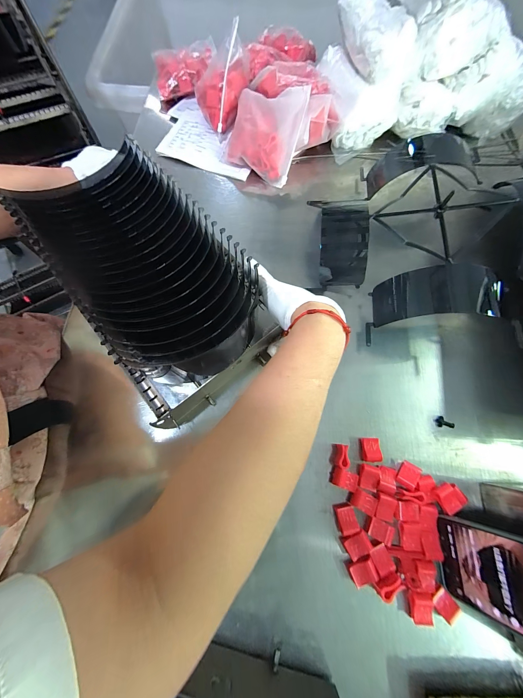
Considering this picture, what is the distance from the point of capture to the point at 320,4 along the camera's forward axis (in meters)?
1.01

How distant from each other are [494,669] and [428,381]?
0.981 feet

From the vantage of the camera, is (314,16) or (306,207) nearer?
(306,207)

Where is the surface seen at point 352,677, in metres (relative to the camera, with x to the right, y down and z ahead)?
(0.091, 0.331, 0.247)

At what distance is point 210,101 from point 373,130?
0.29 m

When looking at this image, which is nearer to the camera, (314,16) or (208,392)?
(208,392)

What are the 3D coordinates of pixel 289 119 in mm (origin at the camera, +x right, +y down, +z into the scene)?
(45, -368, 409)

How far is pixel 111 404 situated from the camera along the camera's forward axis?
0.41 m

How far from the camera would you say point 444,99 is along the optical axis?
0.44 metres

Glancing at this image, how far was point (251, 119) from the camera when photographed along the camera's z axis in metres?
0.42

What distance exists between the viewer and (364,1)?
1.388ft

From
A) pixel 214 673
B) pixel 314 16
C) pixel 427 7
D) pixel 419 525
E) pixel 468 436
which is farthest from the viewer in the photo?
pixel 314 16

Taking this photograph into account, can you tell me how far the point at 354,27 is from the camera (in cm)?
41.3

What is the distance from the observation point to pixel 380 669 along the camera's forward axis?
25.5 centimetres

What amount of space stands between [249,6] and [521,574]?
1.80 metres

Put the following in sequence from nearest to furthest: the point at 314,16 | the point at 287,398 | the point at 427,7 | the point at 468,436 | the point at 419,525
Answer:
the point at 287,398
the point at 419,525
the point at 468,436
the point at 427,7
the point at 314,16

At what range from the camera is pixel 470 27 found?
36.6 cm

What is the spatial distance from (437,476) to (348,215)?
1.244ft

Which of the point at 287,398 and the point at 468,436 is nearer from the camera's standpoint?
the point at 287,398

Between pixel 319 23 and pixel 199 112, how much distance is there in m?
1.11

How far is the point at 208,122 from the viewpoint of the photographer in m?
0.48

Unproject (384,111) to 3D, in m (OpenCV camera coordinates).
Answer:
(0.210, -0.405, 0.435)

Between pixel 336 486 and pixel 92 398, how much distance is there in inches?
15.11
